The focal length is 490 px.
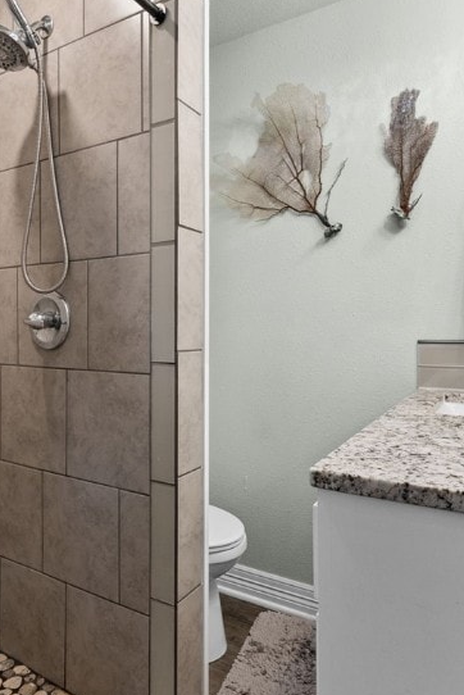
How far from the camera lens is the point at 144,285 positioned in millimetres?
1254

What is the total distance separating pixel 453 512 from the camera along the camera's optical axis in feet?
2.47

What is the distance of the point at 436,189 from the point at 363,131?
373mm

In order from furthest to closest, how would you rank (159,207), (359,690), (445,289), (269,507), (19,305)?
(269,507), (445,289), (19,305), (159,207), (359,690)

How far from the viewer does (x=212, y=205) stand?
2271 millimetres

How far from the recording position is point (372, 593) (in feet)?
2.67

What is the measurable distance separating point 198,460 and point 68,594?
592 millimetres

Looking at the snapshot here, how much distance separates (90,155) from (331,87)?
1154 millimetres

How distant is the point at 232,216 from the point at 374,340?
0.85 m

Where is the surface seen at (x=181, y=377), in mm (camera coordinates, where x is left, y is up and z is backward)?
(129, -76, -1214)

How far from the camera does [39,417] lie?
1477 millimetres

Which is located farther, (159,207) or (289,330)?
(289,330)

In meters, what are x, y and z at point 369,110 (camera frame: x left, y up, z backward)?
(-0.53, 0.92, -1.93)

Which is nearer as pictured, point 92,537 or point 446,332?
point 92,537

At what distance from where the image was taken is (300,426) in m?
2.09

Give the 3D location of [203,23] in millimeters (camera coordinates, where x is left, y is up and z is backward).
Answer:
(77, 842, -1270)

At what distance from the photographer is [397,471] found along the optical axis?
834mm

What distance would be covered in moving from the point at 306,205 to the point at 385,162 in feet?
1.09

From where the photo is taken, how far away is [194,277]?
1.26m

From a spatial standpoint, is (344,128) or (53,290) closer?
(53,290)

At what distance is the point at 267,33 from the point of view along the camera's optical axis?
2126mm

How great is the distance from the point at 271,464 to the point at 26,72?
1718mm

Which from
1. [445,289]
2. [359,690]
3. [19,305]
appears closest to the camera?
[359,690]
